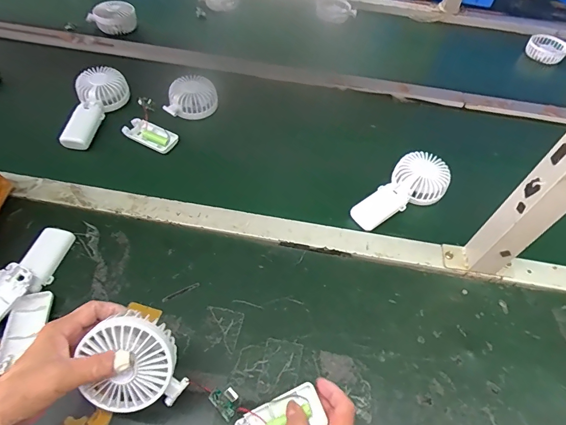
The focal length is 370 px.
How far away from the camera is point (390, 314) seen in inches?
19.71

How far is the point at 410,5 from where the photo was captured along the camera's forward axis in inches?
39.27

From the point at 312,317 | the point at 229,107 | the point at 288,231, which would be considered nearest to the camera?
the point at 312,317

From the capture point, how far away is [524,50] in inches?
36.81

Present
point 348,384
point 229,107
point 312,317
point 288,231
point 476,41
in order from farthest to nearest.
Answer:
point 476,41 → point 229,107 → point 288,231 → point 312,317 → point 348,384

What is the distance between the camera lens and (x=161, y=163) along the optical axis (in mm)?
648

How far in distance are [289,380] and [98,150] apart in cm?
48.2

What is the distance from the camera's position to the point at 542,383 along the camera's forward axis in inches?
17.98

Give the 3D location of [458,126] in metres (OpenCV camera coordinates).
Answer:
(0.369, -0.179, 0.784)

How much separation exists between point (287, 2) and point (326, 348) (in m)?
0.93

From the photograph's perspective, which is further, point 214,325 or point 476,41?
point 476,41

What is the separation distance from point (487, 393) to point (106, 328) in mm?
433

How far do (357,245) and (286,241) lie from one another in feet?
0.34

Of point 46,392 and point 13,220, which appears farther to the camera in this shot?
point 13,220

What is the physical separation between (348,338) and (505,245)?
235mm

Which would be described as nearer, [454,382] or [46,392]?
[46,392]

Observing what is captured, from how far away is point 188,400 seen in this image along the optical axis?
1.387 ft

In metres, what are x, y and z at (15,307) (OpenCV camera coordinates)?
(-0.323, 0.114, 0.450)

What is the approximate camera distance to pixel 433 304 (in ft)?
1.67

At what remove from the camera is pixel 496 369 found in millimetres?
465

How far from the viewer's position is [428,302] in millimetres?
511

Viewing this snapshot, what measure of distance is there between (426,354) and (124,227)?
1.477 ft

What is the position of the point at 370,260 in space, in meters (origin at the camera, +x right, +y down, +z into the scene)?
(0.128, 0.070, 0.544)
